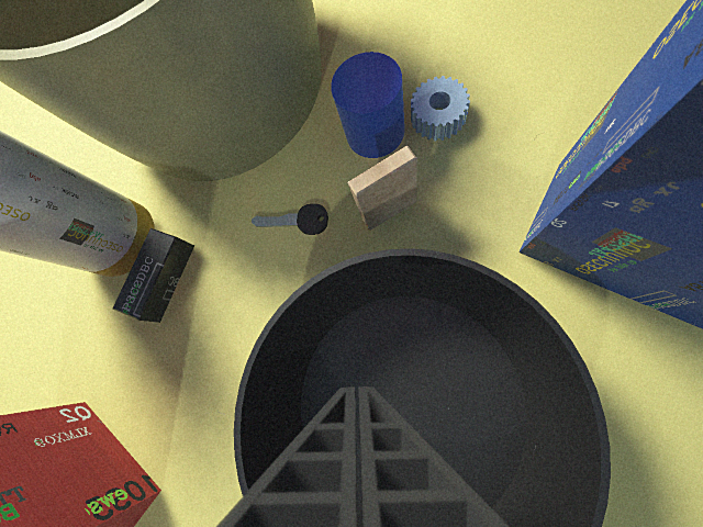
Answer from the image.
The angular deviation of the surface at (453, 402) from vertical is 90 deg.
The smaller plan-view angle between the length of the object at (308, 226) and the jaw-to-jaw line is 3 deg.
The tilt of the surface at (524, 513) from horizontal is 69 deg.
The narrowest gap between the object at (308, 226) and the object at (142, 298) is 4.0 centimetres.
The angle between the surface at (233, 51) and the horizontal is 89 deg.
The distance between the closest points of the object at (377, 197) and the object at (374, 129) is 2.8 centimetres.
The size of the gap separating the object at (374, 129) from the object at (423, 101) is 0.4 centimetres.
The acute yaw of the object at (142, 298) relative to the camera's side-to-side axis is 70 deg.
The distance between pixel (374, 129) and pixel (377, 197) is 4.3 centimetres.
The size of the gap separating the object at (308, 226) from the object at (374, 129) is 4.0 centimetres.
